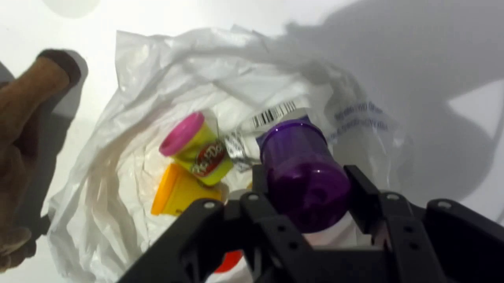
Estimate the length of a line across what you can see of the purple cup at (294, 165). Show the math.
Physical span: about 7.1 cm
Endpoints: (272, 128), (331, 226)
Span in the image = sqrt((331 - 272)^2 + (226 - 128)^2) = 114 px
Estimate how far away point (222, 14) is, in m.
0.258
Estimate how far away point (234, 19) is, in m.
0.260
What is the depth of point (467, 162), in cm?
32.0
